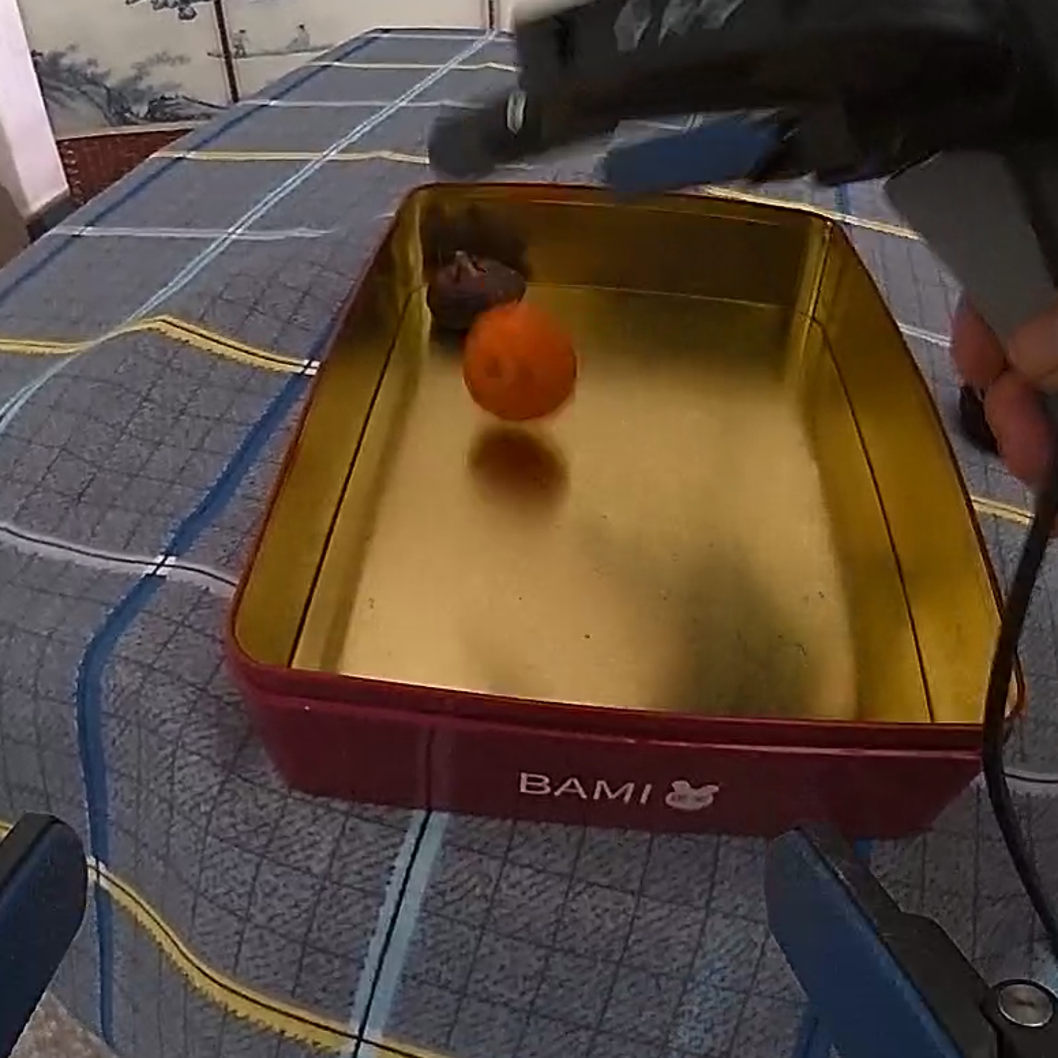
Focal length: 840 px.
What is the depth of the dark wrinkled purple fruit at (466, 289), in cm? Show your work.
Actual size ≈ 3.5 cm
Edge pixels: (429, 311), (506, 266)
Size in the image = √((506 − 429)² + (311 − 266)²) = 89 px
Depth = focal length × actual size ÷ size in the image = 840 × 3.5 ÷ 89 = 33.0 cm
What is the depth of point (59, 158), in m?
1.568
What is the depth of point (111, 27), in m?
1.275
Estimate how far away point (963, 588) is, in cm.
17.9
